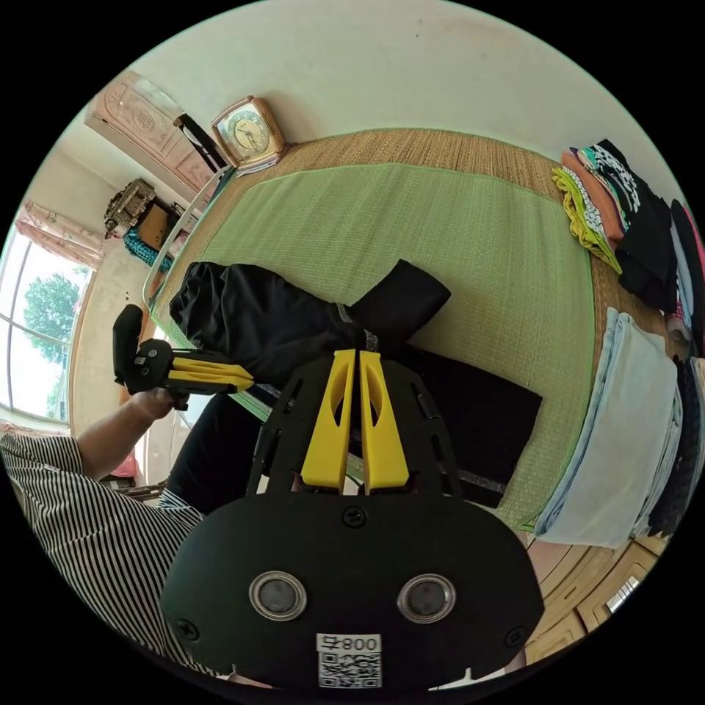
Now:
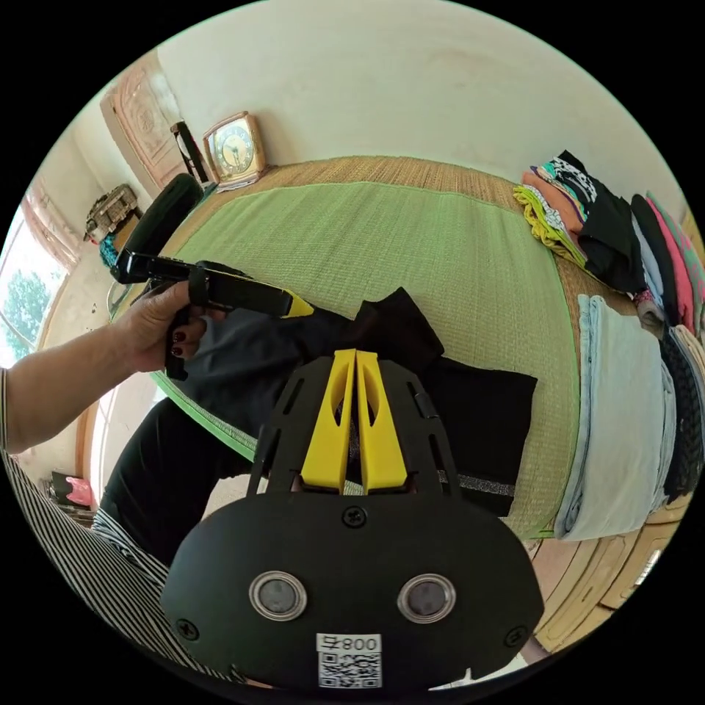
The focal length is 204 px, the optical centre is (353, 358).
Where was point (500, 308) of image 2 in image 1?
[525, 320]
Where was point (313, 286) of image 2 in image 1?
[349, 291]
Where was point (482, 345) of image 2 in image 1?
[502, 359]
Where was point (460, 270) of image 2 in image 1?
[491, 276]
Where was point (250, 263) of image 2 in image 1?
[284, 263]
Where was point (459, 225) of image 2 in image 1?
[493, 219]
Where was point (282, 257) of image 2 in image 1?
[315, 256]
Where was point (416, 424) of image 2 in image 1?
on the gripper
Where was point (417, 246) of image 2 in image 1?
[449, 246]
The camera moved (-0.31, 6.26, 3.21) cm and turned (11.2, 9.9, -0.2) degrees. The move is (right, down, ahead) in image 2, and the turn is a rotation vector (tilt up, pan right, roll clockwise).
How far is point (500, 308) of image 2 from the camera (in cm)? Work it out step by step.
Same point in image 1: (525, 320)
Lens distortion: too large to triangulate
Depth by eye ≈ 22.6 cm
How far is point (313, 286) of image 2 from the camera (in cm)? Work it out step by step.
Same point in image 1: (349, 291)
Lens distortion: small
With the camera's turn undone = (349, 291) rotated by (-11.2, -9.9, 0.2) degrees = (314, 332)
Disparity in y = 332 - 286 = 46 px
Pixels from centre = 332 - 358 = -26 px
Depth = (focal length * move down - pixels from centre * move ahead) / disparity = (204 * 6.26 - (-26) * 3.21) / 46 = (1277.04 - (-83.46)) / 46 = 1360.5 / 46 = 29.6 cm
